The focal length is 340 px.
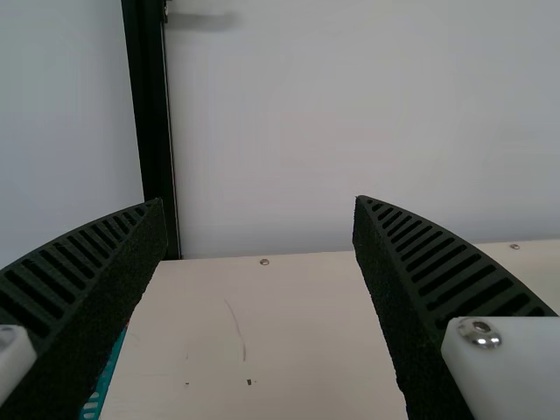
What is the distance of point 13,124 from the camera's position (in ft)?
1.499

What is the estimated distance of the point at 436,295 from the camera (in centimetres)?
8.3

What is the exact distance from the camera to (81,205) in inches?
20.14

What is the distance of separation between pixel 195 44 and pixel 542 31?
512mm

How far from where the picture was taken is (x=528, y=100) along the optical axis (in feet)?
1.805

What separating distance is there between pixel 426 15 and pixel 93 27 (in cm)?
44.9

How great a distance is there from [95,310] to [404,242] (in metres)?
0.087

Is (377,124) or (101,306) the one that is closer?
(101,306)

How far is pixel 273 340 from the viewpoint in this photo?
0.388 m

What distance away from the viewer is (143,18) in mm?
416

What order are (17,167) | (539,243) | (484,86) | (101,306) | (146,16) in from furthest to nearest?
1. (539,243)
2. (484,86)
3. (17,167)
4. (146,16)
5. (101,306)

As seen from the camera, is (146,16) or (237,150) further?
(237,150)

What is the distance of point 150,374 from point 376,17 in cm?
52.1

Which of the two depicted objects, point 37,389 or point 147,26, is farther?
point 147,26

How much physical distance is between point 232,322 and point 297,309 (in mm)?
84

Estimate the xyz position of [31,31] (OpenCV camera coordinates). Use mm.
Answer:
(-309, -215, 422)

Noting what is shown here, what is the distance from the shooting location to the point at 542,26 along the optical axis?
0.507m

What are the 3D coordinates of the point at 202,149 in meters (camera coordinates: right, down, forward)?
(-0.115, -0.082, 0.508)

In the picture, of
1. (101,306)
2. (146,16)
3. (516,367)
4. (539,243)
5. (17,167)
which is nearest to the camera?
(516,367)

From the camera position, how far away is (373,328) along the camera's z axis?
414 mm

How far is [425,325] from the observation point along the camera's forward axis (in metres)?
0.076

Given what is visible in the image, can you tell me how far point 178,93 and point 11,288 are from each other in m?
0.437

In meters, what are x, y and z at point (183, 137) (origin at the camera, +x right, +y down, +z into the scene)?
(-0.141, -0.097, 0.497)
